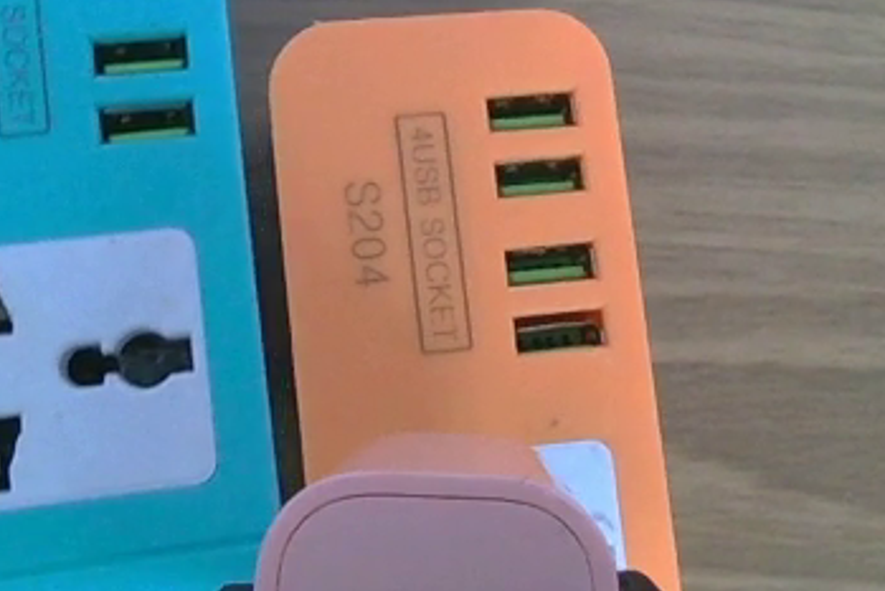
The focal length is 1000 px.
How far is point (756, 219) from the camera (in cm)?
17.5
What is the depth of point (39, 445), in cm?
12.6
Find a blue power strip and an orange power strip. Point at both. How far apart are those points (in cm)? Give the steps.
Blue power strip: pixel (82, 462), depth ≈ 12.7 cm
Orange power strip: pixel (460, 247), depth ≈ 13.6 cm
Gap across the image ≈ 5.6 cm
Depth gap = 13.6 − 12.7 = 0.9 cm
Straight-line distance = √(gap across the image² + depth gap²) = √(5.6² + 0.9²) = 5.7 cm
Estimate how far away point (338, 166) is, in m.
0.135
